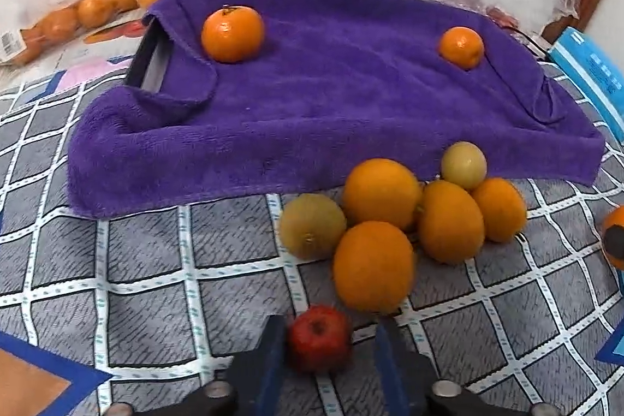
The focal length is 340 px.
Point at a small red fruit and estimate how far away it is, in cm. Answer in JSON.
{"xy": [319, 338], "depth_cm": 10.9}
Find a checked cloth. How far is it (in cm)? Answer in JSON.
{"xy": [173, 260], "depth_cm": 12.9}
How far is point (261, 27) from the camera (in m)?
0.189
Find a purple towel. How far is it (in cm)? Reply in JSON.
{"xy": [337, 102], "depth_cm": 19.2}
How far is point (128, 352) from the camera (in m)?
0.104
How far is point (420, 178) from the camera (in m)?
0.165
